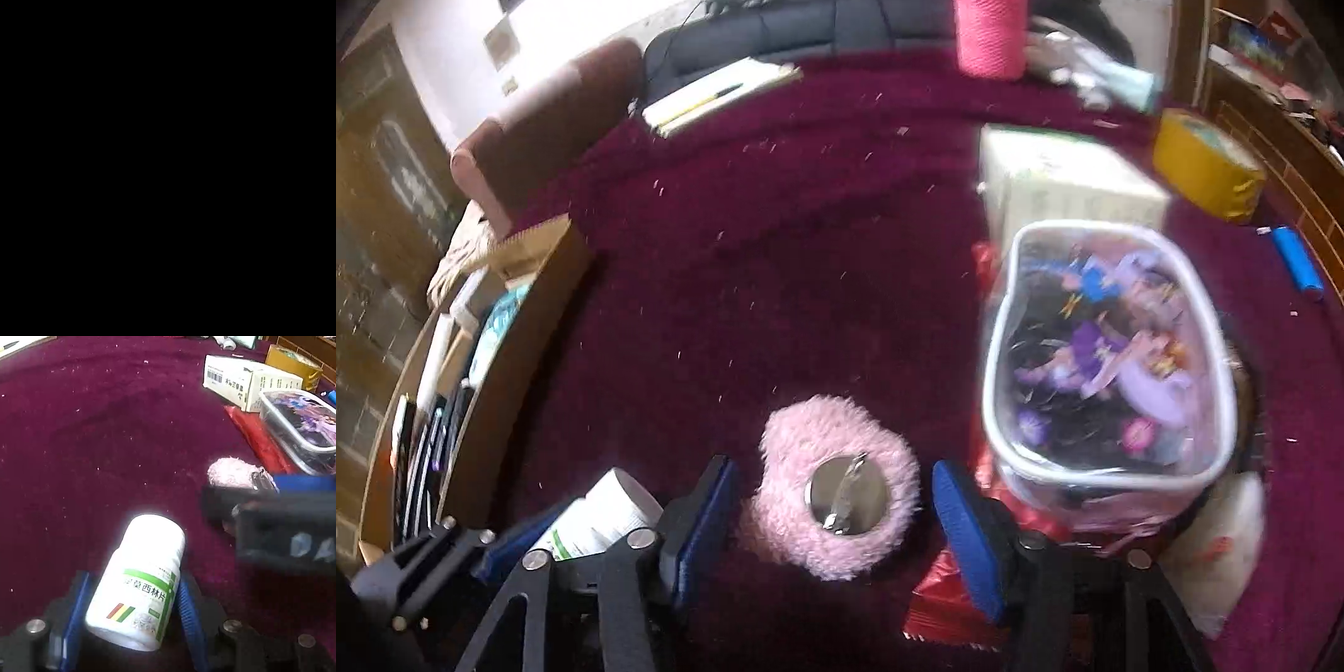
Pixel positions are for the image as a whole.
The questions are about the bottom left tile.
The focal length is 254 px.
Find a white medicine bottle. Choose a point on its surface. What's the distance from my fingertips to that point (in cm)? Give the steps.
Where the fingertips would meet: at (134, 576), depth ~ 13.1 cm
White medicine bottle: at (139, 587), depth ~ 9.5 cm
Ahead = object depth - fingertip depth = 9.5 - 13.1 = -3.6 cm
Right of the fingertips ~ 0.2 cm
Down from the fingertips ~ -0.5 cm
Total distance = sqrt(ahead**2 + right**2 + down**2) = sqrt((-3.6)**2 + 0.2**2 + (-0.5)**2) = 3.6 cm
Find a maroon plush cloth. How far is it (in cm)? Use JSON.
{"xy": [73, 430], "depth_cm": 20.8}
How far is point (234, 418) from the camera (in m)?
0.225
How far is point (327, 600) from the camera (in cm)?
12.1
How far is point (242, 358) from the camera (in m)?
0.388
